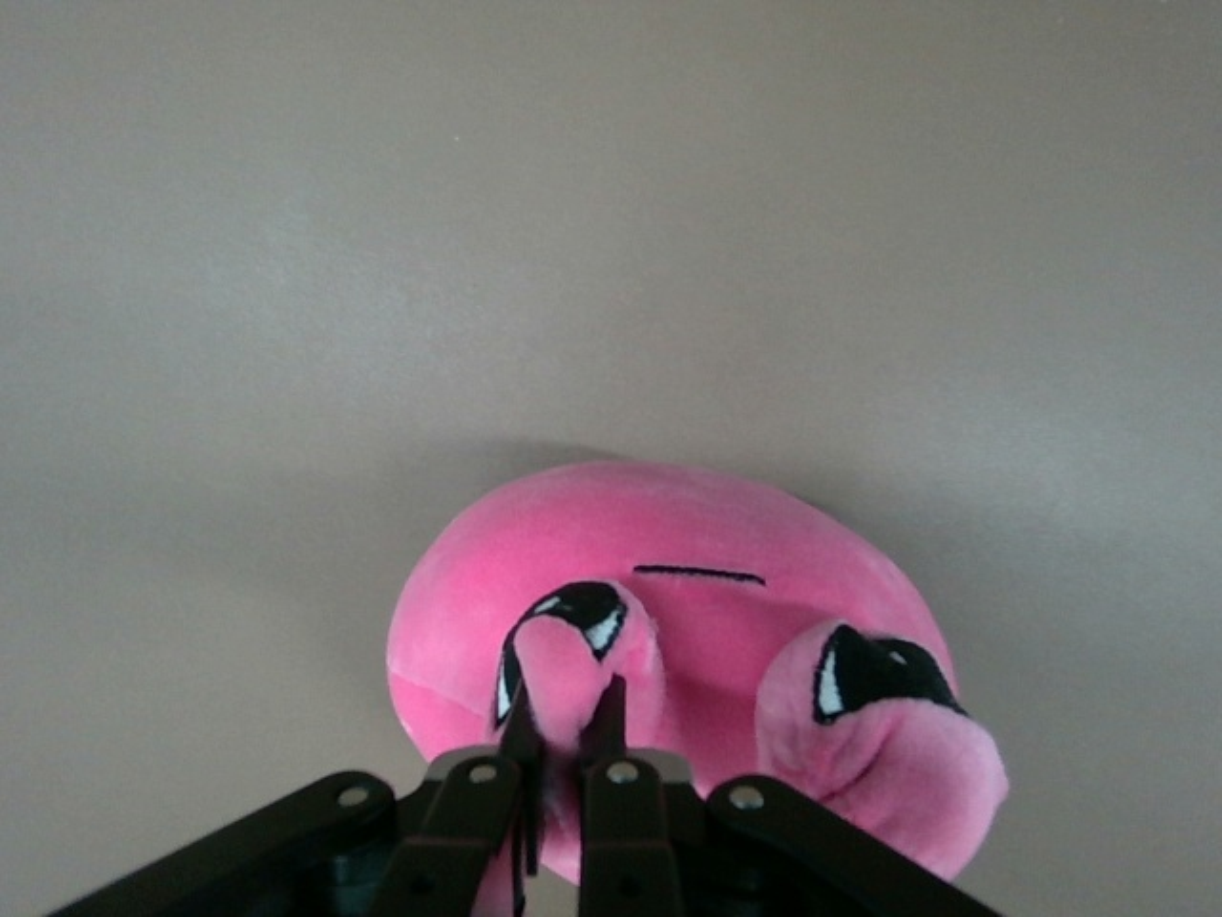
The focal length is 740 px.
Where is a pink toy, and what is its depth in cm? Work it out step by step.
Pixel: (774, 648)
Edge pixels: (410, 577), (957, 704)
Size in pixels = √((957 - 410)² + (704 - 577)²) = 562 px
Real size ≈ 14.7 cm
Distance = focal length × real size / size in pixels = 740 × 14.7 / 562 = 19.4 cm
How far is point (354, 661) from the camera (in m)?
0.321
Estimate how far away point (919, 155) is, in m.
0.313
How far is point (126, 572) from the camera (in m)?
0.315
